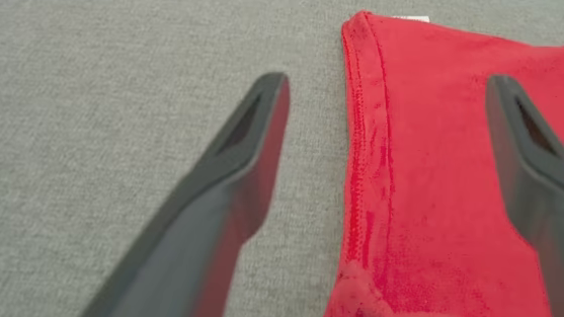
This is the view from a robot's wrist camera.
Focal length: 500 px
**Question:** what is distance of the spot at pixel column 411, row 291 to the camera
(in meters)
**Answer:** 0.185 m

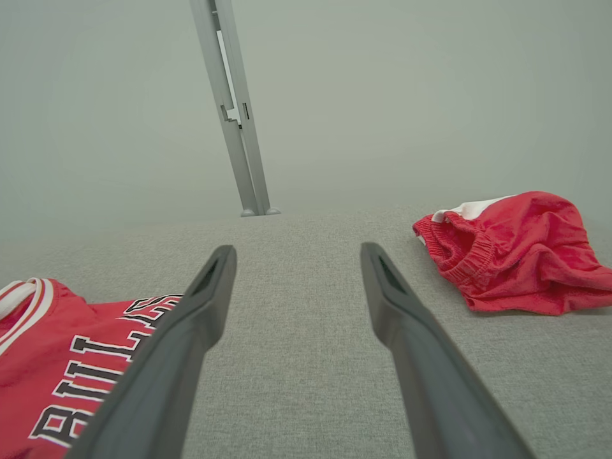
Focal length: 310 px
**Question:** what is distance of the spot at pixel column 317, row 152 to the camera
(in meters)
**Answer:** 0.725 m

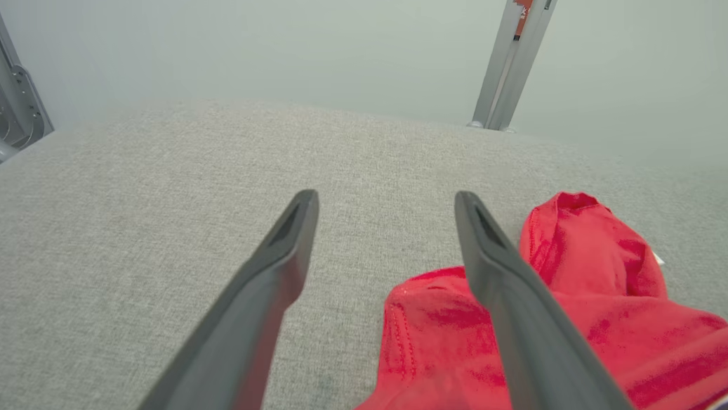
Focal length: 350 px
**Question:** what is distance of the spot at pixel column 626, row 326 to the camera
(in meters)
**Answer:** 0.156 m

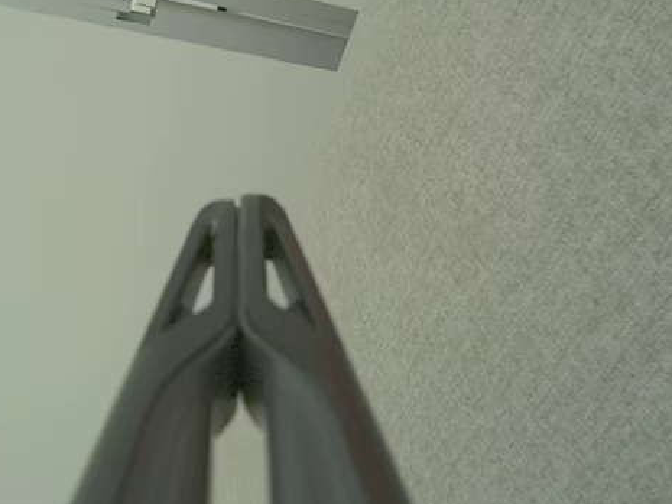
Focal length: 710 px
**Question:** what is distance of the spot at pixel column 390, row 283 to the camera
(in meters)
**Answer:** 0.314 m

